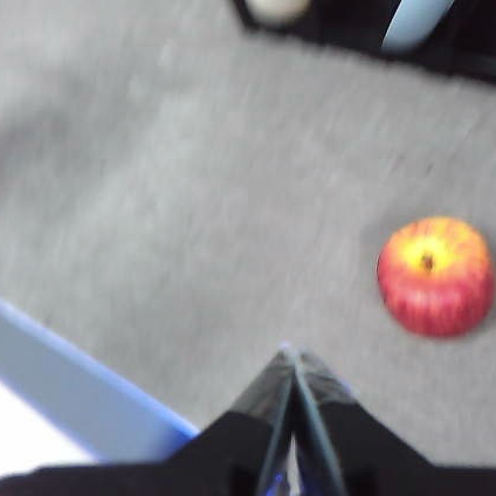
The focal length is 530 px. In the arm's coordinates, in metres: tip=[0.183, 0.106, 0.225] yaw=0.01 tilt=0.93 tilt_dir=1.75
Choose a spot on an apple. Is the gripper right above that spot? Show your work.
Apple: pixel (434, 268)
Where the gripper would land: (370, 487)
Error right in the picture ~ 0.051 m
Error up in the picture ~ 0.108 m
Picture right, in the arm's axes = (cos(yaw), sin(yaw)) = (cos(0.01), sin(0.01)) = (1.000, 0.010)
Picture up, in the arm's axes = (-sin(yaw), cos(yaw)) = (-0.010, 1.000)
Move = error right * picture right + error up * picture up = 0.051 * (1.000, 0.010) + 0.108 * (-0.010, 1.000) = (0.050, 0.109) m
Goal = tip + move = (0.183, 0.106) + (0.050, 0.109) = (0.233, 0.215) m
Length of the move = sqrt(0.050**2 + 0.109**2) = 0.120 m
Lined up (within 0.02 m)? 0.120 >= 0.02, so no
